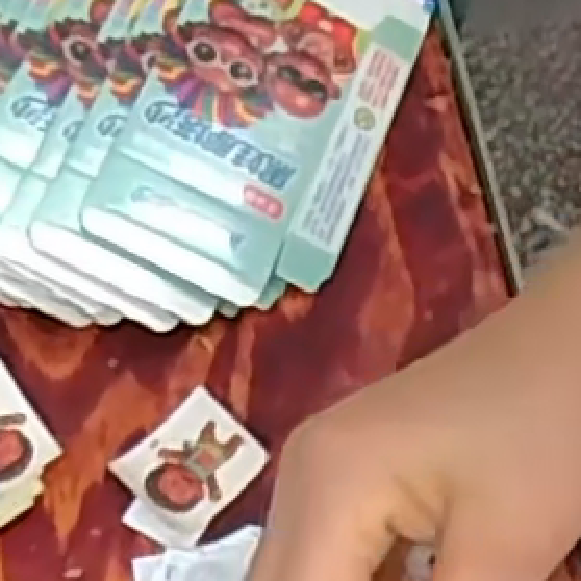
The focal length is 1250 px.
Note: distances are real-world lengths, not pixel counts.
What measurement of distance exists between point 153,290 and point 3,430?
0.065 meters

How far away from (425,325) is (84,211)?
117 mm

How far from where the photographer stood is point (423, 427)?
0.945 feet

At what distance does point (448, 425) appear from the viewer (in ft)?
0.948

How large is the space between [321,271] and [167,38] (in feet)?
0.313

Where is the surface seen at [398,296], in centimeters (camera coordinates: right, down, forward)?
(3.6, 0.2, 41.8)

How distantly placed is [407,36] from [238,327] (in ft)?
0.430

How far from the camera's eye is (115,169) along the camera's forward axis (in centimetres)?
40.4

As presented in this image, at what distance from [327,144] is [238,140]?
0.033 m

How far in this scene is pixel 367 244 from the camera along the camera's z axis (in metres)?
0.428

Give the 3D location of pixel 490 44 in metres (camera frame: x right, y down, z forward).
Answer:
(0.191, -0.235, 1.184)

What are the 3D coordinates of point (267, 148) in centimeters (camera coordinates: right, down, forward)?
(-0.8, -4.8, 42.5)

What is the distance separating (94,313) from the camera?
1.314ft

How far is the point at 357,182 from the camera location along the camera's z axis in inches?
17.19

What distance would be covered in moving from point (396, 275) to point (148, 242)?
0.276 ft

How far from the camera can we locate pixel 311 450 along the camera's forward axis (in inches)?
11.39

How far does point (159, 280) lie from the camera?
0.400 metres

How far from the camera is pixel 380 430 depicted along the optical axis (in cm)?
28.9
